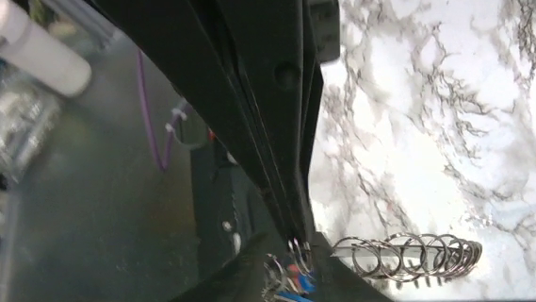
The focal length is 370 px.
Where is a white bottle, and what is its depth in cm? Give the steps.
Pixel: (28, 47)
Endpoints: (18, 67), (48, 33)
Apparent size = sqrt((48 - 18)^2 + (67 - 33)^2) = 45 px
True size: about 7.4 cm
Distance from the camera = focal length * true size / apparent size = 370 * 7.4 / 45 = 60.8 cm
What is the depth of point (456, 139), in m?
0.42
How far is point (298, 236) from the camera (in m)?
0.16
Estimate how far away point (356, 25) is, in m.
0.53
